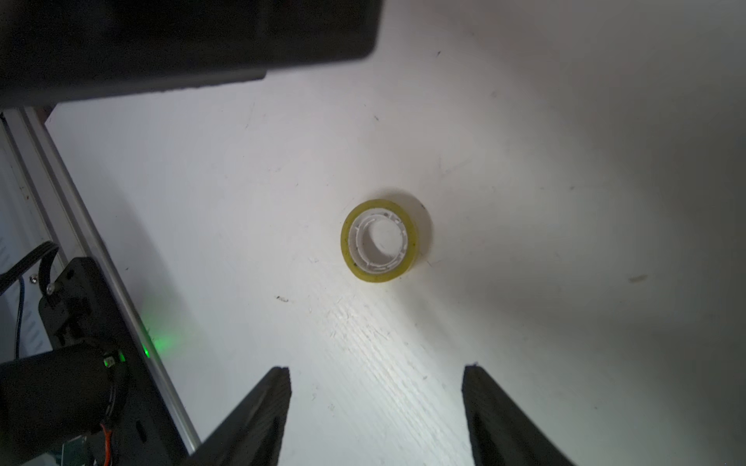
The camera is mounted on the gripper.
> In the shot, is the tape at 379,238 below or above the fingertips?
Above.
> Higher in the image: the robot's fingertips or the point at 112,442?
The robot's fingertips.
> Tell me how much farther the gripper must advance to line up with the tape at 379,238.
About 3.1 in.
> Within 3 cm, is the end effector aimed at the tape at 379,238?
Yes.
